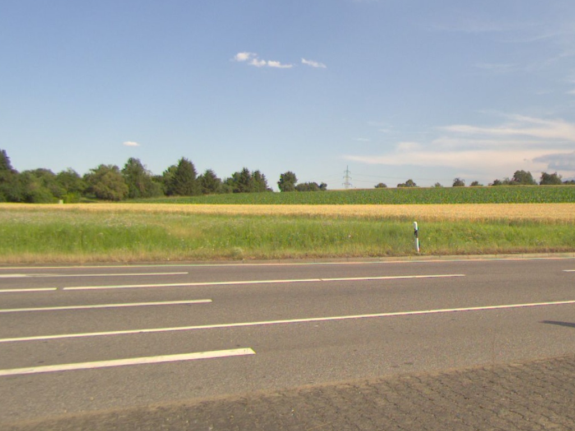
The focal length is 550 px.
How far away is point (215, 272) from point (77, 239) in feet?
25.2

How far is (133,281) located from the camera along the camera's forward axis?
11385 mm

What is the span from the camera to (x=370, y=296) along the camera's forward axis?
9238 millimetres

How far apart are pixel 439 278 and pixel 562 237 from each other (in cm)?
1007

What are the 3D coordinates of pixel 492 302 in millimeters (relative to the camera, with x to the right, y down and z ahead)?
(3278, 1358, 8492)

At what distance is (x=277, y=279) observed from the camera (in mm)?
11647

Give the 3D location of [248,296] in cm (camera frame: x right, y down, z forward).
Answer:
(-61, 129, 939)

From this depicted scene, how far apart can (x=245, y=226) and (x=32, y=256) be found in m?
6.69

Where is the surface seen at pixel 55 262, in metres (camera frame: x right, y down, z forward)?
(-5.65, 1.11, 14.95)

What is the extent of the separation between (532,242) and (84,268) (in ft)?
44.6

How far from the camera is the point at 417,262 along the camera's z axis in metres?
14.7

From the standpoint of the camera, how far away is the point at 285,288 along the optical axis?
402 inches

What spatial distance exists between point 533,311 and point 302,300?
11.9ft

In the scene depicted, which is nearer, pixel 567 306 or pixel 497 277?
pixel 567 306

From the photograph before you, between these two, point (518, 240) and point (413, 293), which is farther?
point (518, 240)

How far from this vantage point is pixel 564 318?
23.8ft

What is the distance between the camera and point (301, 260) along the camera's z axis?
15.3m

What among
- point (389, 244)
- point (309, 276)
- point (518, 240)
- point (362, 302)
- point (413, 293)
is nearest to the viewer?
point (362, 302)

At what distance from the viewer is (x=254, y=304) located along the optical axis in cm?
861

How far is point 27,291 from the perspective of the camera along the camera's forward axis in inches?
401

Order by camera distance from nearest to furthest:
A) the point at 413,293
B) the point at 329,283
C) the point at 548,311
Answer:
1. the point at 548,311
2. the point at 413,293
3. the point at 329,283

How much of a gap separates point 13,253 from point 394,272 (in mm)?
9759

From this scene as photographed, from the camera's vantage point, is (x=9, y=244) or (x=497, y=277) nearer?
(x=497, y=277)
